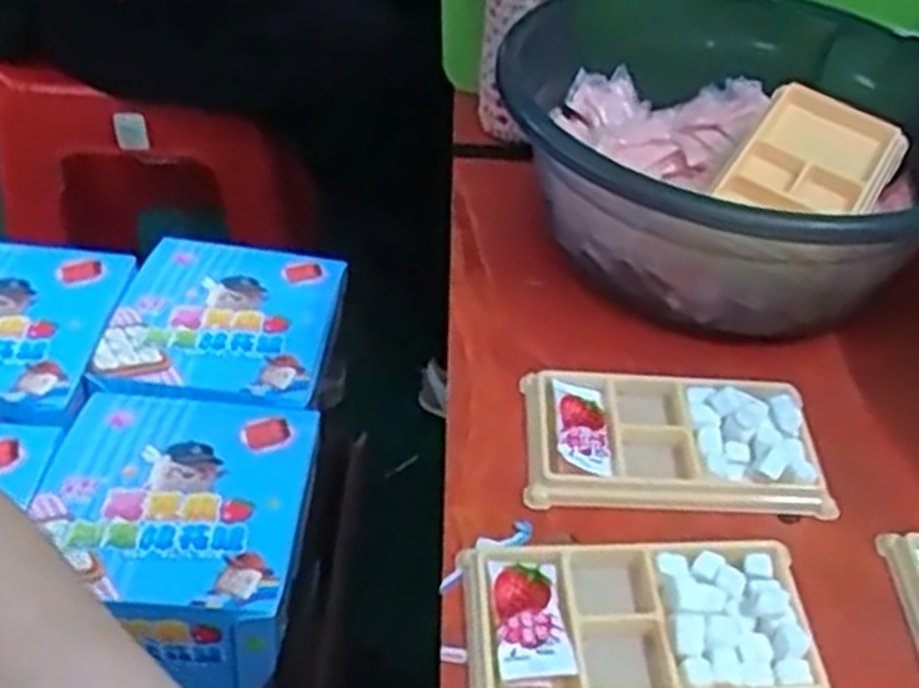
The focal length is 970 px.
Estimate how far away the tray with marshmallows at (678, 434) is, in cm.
44.6
